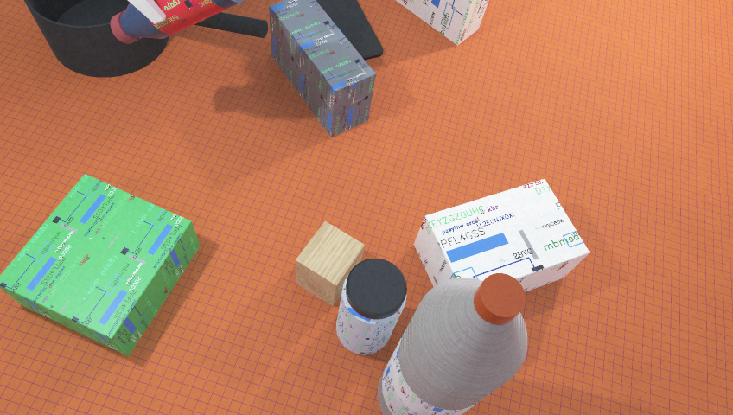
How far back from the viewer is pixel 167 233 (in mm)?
633

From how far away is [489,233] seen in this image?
662 mm

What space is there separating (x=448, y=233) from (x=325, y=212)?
0.170 m

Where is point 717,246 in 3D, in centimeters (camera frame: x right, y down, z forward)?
(47.2, 5.3, 77.7)

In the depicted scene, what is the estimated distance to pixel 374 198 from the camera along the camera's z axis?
75.9 centimetres

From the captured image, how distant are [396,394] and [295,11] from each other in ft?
1.675

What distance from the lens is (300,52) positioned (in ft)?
2.474

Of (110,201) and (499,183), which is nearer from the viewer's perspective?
(110,201)

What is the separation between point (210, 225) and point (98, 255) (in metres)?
0.140

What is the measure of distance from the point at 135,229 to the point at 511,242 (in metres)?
0.418

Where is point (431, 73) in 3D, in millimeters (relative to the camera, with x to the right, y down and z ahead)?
(99, -204, 877)

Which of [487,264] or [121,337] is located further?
[487,264]

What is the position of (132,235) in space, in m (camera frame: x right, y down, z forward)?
(-0.254, 0.030, 0.627)

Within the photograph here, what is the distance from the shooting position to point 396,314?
56.1 centimetres

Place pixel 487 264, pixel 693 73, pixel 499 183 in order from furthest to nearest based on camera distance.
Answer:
pixel 693 73
pixel 499 183
pixel 487 264

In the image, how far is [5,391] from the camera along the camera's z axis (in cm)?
60.0

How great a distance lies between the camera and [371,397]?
635mm

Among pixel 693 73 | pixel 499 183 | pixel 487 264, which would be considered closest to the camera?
pixel 487 264

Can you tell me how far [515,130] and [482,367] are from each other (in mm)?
507

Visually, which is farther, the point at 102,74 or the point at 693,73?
the point at 693,73

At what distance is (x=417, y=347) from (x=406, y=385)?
8.2 centimetres

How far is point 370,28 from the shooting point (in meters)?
0.897

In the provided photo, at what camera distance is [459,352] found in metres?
0.403
